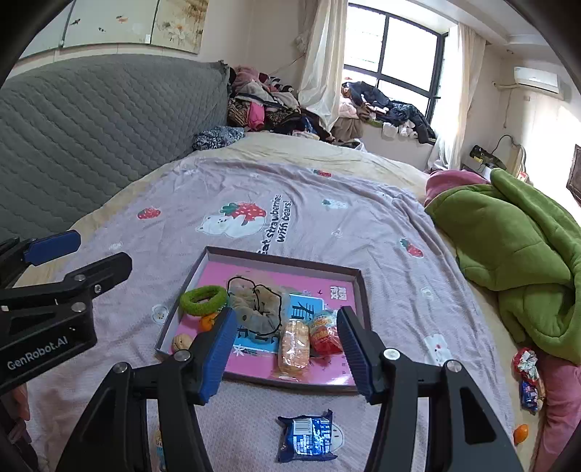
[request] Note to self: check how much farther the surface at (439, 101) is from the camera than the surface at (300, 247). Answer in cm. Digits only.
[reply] 159.7
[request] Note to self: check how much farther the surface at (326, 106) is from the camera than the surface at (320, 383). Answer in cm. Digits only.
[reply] 163.4
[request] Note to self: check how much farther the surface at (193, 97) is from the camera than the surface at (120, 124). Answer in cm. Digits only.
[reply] 40.7
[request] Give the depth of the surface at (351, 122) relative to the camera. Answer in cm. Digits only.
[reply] 214.9
